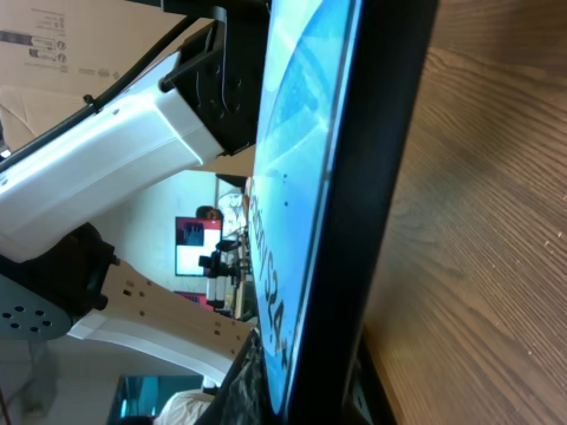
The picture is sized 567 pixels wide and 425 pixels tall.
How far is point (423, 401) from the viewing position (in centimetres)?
36.1

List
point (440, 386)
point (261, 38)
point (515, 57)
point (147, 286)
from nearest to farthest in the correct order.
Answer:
point (261, 38) → point (515, 57) → point (440, 386) → point (147, 286)

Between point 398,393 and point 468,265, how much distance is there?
0.182 m

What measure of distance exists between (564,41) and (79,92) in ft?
2.705

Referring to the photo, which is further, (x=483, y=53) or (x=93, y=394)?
(x=93, y=394)

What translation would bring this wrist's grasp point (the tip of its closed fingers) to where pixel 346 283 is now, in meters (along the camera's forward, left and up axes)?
(-0.049, -0.005, 0.026)

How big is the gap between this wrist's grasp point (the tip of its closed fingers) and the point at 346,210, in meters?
0.063

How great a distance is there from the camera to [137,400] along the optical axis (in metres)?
3.815

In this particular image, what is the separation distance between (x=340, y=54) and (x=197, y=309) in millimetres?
397

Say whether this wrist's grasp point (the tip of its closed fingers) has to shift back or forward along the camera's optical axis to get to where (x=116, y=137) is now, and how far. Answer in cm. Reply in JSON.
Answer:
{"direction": "forward", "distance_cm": 13.9}

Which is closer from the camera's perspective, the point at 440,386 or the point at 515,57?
the point at 515,57

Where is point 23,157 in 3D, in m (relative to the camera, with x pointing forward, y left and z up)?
(0.273, 0.184, 0.039)

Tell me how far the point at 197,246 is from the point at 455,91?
3.189m

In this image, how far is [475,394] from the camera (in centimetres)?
28.9

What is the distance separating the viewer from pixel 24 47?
0.733 meters

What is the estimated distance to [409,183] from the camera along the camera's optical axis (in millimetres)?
421

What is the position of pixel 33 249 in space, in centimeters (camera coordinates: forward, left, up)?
(28.6, 18.4, -2.7)

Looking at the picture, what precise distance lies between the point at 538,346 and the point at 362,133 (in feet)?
0.876

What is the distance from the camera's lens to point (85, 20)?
743mm

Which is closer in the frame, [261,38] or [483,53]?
[261,38]

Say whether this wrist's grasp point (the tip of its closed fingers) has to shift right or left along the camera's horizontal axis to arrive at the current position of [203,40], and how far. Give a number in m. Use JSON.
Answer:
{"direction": "left", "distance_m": 0.050}

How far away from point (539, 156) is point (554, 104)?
3.4cm

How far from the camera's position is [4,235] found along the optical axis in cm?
27.5

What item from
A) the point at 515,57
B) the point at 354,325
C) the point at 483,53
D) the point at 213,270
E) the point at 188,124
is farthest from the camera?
the point at 213,270

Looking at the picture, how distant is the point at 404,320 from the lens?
1.341ft

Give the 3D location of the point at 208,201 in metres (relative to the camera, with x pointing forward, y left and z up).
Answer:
(3.759, 0.728, 0.110)

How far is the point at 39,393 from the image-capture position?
3732mm
